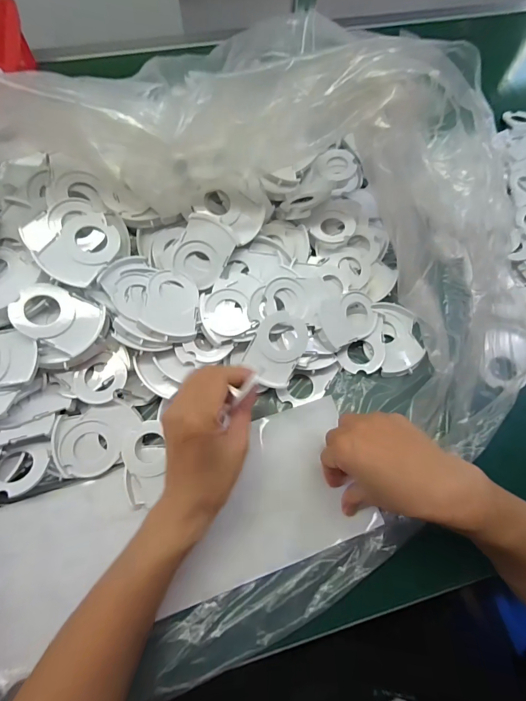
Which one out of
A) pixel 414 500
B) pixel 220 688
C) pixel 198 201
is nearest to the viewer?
pixel 414 500

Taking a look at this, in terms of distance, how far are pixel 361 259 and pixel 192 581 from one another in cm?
38.8

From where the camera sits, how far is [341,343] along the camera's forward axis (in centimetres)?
39.2

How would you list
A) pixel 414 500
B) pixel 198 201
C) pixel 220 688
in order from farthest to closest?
pixel 198 201 > pixel 220 688 > pixel 414 500

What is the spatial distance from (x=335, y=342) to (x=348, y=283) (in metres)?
0.081

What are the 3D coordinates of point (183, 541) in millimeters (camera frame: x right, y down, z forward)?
(-60, 145, 274)

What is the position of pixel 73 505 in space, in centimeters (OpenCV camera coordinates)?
(-18.1, 14.7, 34.7)

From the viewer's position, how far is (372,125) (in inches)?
12.98

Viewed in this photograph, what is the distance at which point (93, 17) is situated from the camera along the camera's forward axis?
863 mm

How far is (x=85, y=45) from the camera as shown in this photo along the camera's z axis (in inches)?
35.48

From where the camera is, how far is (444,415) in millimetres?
366

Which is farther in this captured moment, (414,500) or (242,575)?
(242,575)

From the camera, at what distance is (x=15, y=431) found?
33.7 cm

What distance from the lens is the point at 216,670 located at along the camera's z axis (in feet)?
0.987

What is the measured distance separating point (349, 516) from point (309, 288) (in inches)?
9.37

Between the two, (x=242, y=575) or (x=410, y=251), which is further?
(x=410, y=251)

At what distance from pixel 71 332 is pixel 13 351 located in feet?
0.179

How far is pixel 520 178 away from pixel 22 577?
73.5cm

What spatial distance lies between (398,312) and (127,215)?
32.5cm

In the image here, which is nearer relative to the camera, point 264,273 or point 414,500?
point 414,500

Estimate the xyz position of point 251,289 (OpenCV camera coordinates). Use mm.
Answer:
(-12, -67, 390)

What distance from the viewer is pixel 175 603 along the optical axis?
1.037 feet

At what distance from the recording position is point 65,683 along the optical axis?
248 mm
